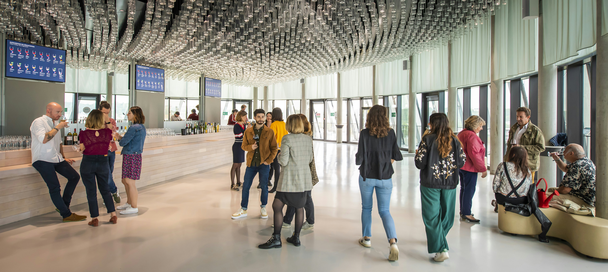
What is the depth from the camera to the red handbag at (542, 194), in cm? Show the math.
Edge pixels: (539, 178), (557, 195)
Physical size across the line of sight ≈ 29.4 cm
Size in the image = √((557 − 539)² + (195 − 178)²) = 25 px
Focal length ≈ 320 px
Depth = focal length × physical size / size in the image = 320 × 29.4 / 25 = 376.3 cm
